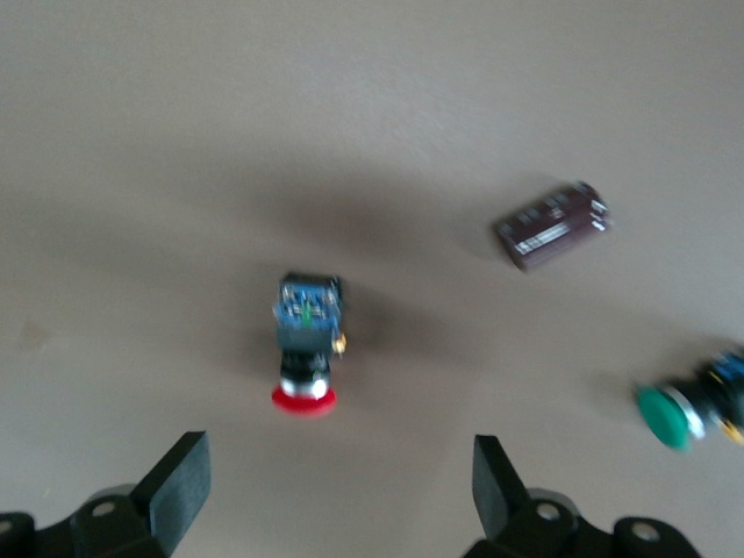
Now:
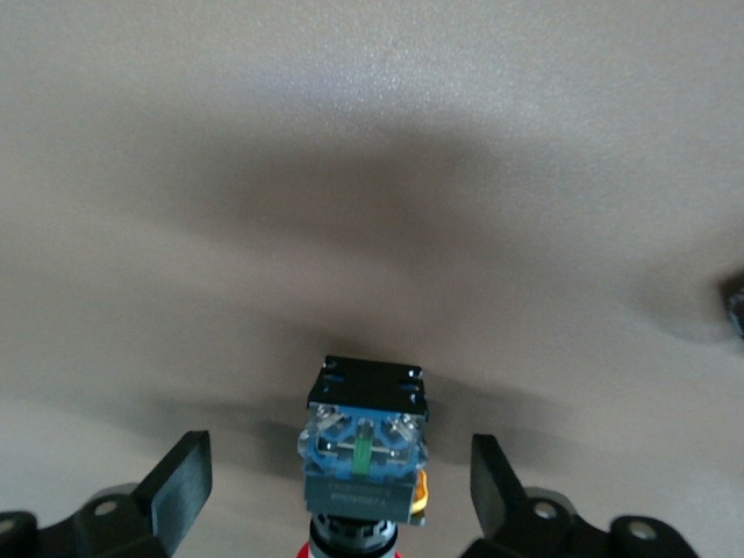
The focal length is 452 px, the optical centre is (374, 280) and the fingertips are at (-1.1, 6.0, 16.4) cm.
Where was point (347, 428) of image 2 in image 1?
[298, 300]
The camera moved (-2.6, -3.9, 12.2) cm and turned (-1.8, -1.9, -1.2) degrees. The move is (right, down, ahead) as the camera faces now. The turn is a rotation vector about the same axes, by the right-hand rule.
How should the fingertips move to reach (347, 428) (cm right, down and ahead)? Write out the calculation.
Same point in image 1: (298, 300)
Lens distortion: small
Without the rotation = (298, 300) rotated by (1.8, 1.9, 1.2) degrees = (313, 284)
Disparity in y = 284 - 428 = -144 px
Pixels from centre = 284 - 280 = 4 px
Depth = (focal length * move down - pixels from centre * move ahead) / disparity = (452 * (-3.9) - 4 * 12.2) / (-144) = (-1762.8 - 48.8) / (-144) = -1811.6 / (-144) = 12.6 cm
Right of the camera = (x - centre x) * depth / focal length = (347 - 374) * 12.6 / 452 = -0.8 cm
Down from the camera = (y - centre y) * depth / focal length = (428 - 280) * 12.6 / 452 = 4.1 cm
From the fingertips = (right, down, depth) - fingertips = (-0.8, 4.1, 12.6) - (-1.1, 6.0, 16.4) = (0.3, -1.9, -3.8) cm
Between the fingers? no
